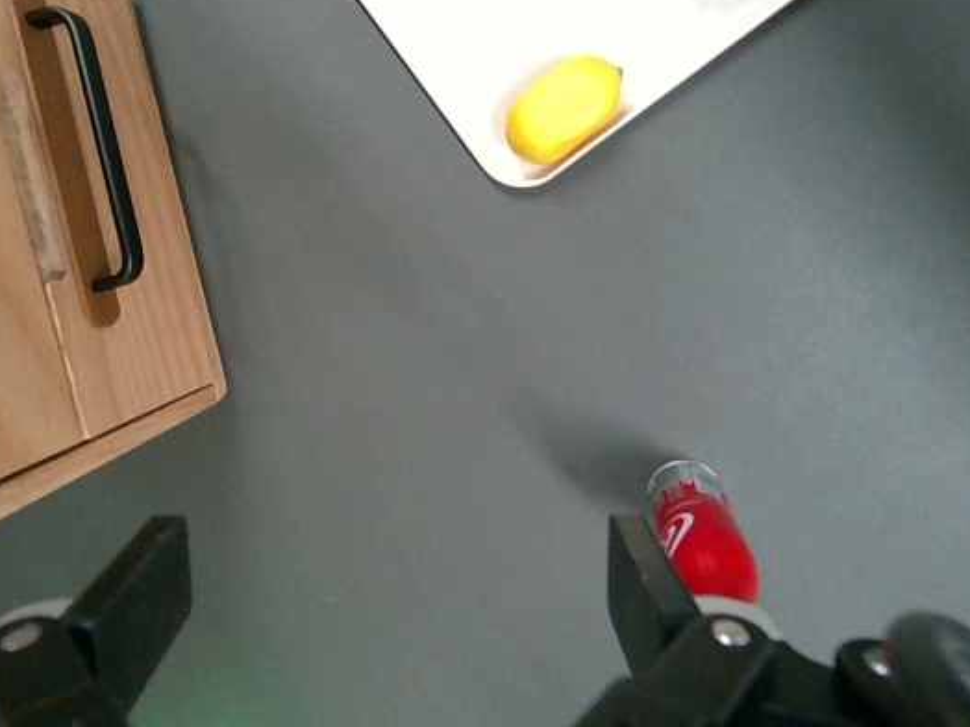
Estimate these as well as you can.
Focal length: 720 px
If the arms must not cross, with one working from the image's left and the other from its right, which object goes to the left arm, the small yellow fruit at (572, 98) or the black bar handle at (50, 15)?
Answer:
the black bar handle
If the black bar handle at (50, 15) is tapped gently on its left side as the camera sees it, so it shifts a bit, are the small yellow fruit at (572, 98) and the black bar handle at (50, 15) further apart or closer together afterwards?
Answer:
closer together
